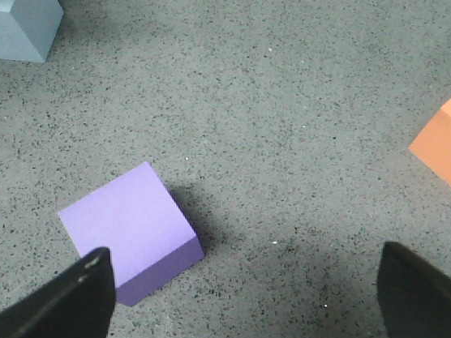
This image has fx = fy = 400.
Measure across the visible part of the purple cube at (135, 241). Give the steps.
True size ≈ 7.8 cm
Opposite edges: (100, 187), (164, 284)
Apparent size = √((164 − 100)² + (284 − 187)²) = 116 px
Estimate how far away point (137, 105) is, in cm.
34.0
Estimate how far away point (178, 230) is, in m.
0.237
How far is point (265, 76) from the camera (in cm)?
35.5
